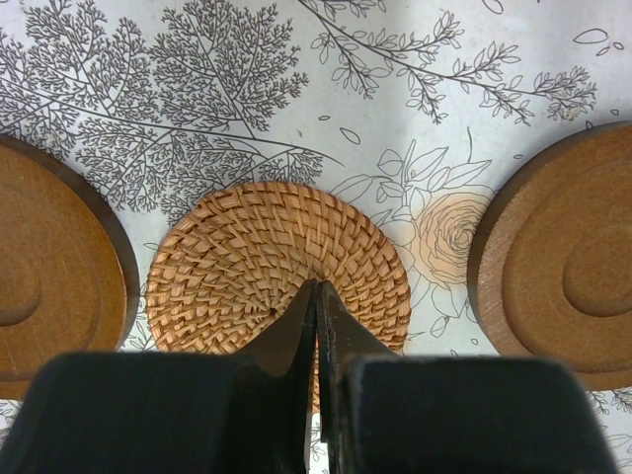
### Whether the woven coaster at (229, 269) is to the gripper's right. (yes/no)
no

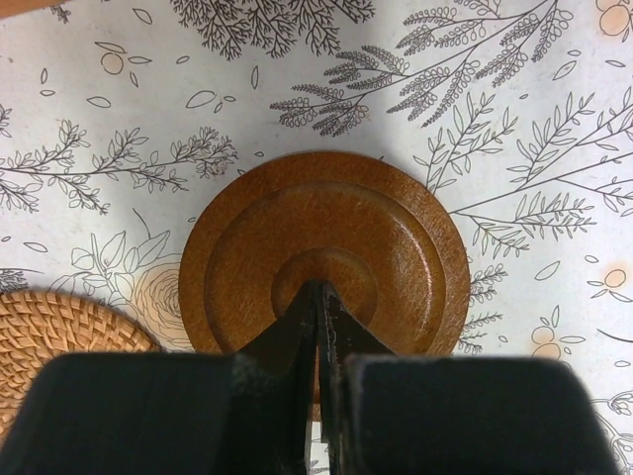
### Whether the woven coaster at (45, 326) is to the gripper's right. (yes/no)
no

